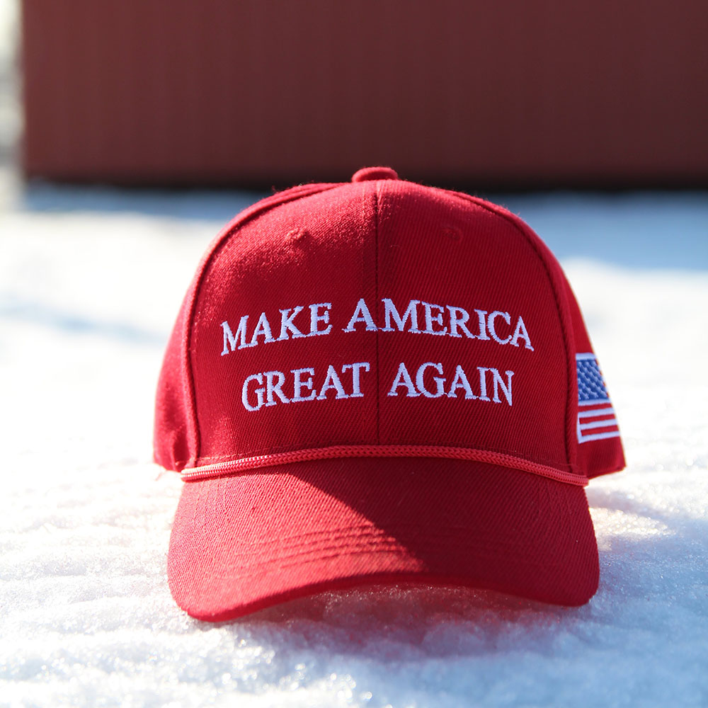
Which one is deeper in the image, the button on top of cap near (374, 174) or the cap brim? The button on top of cap
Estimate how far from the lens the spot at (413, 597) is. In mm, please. 474mm
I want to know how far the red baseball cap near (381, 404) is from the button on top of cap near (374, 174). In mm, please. 128mm
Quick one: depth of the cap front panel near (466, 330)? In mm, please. 486mm
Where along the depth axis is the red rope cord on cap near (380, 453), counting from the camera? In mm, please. 466mm
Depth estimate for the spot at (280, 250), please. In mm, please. 502mm
